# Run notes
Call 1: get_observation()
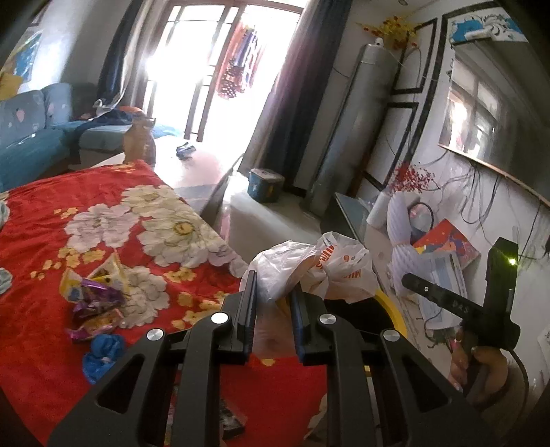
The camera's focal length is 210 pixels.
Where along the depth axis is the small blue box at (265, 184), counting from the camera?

1860 mm

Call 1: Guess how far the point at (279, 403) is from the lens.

172 mm

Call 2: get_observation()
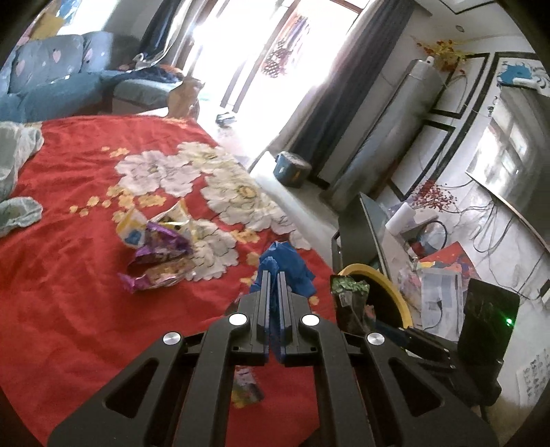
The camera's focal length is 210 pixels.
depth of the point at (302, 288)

144 mm

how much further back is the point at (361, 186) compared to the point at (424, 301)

1218 mm

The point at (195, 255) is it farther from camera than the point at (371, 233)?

no

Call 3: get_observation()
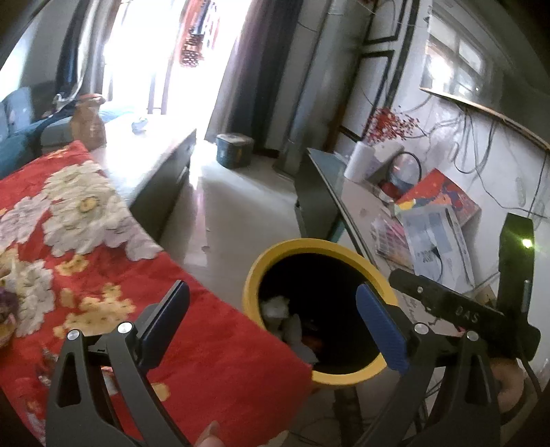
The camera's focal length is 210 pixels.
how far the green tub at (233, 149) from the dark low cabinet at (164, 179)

938 mm

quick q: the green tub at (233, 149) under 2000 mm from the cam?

yes

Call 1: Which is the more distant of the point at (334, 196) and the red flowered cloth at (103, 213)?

the point at (334, 196)

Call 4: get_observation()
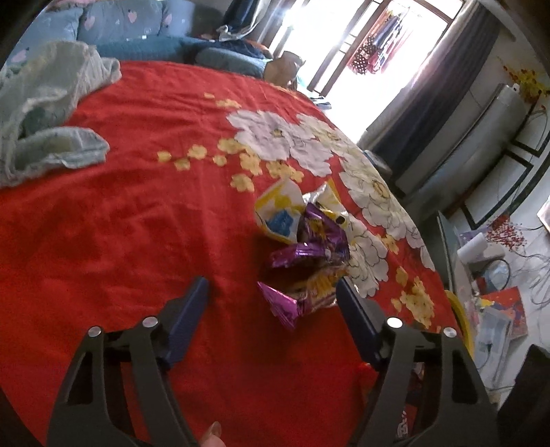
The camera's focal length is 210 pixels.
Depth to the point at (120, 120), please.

164 mm

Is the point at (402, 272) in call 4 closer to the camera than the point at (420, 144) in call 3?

yes

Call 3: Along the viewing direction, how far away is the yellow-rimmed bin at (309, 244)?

393 mm

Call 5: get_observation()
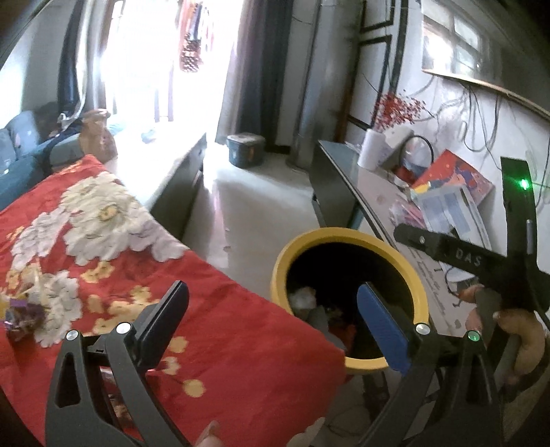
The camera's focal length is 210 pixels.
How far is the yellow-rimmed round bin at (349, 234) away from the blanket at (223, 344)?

317 mm

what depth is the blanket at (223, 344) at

155 mm

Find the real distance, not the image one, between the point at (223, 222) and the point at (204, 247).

221 mm

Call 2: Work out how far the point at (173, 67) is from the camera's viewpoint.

1779 mm

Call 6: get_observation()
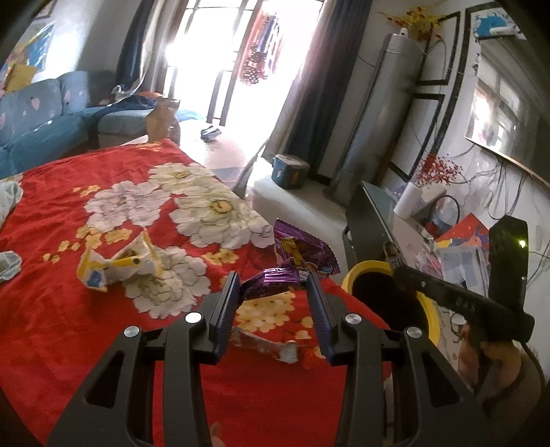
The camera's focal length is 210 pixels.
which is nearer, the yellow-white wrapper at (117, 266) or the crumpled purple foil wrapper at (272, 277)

the crumpled purple foil wrapper

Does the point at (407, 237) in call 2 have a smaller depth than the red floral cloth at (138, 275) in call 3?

no

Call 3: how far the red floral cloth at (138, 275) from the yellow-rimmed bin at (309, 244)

295 mm

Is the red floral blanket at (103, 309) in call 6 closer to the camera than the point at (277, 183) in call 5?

yes

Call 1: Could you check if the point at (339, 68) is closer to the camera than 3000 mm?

yes

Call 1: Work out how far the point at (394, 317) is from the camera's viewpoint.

426 mm

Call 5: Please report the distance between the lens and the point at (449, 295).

380 mm

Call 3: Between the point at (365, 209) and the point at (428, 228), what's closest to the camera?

the point at (428, 228)

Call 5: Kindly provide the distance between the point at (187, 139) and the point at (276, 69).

1132 mm

